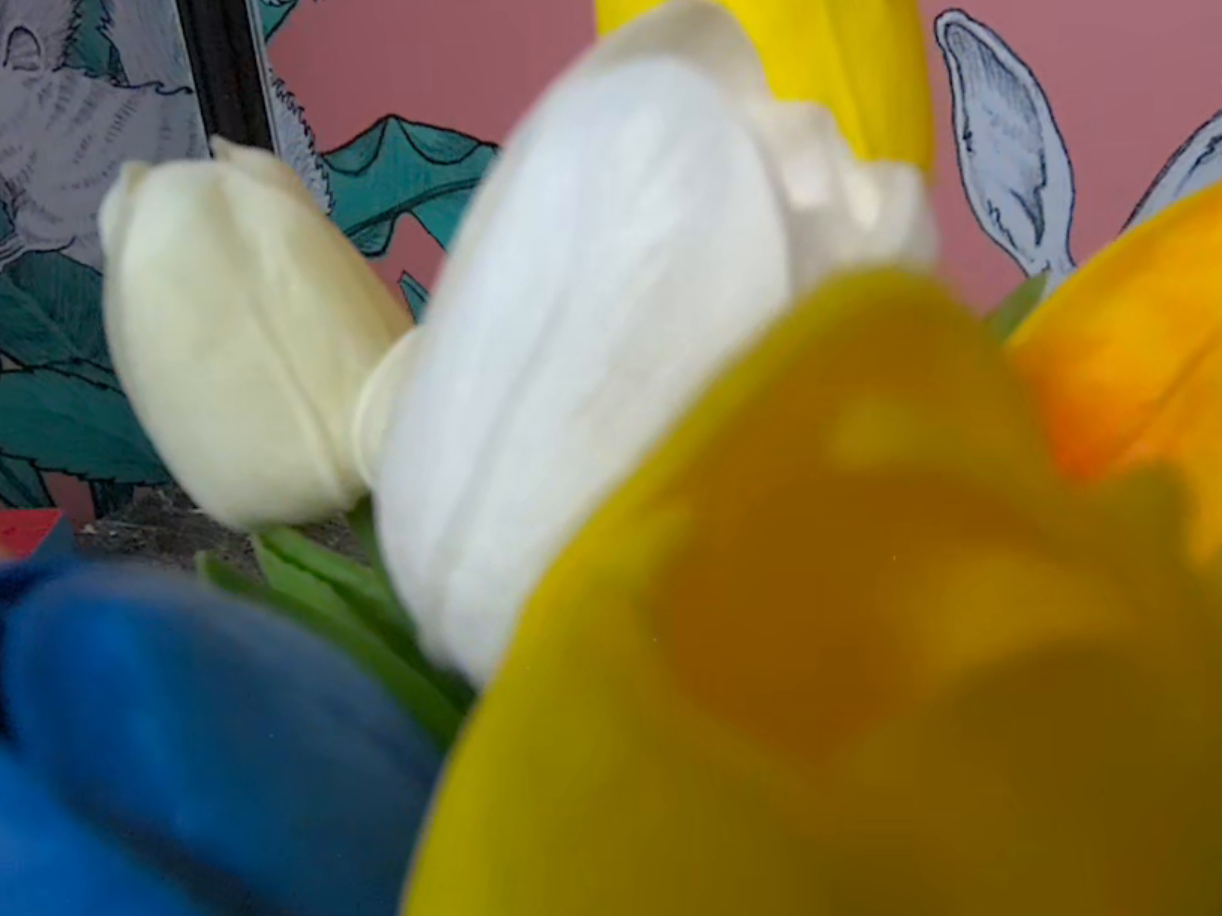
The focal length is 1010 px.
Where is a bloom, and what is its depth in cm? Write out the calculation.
Location: (257, 318)
Opposite edges: (139, 416), (351, 245)
Apparent span = sqrt((351 - 139)^2 + (416 - 245)^2) = 272 px
Actual span: about 3.1 cm
Distance = focal length * actual span / apparent span = 1010 * 3.1 / 272 = 11.5 cm
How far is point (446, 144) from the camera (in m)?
0.60
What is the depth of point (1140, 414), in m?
0.09
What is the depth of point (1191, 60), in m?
0.39
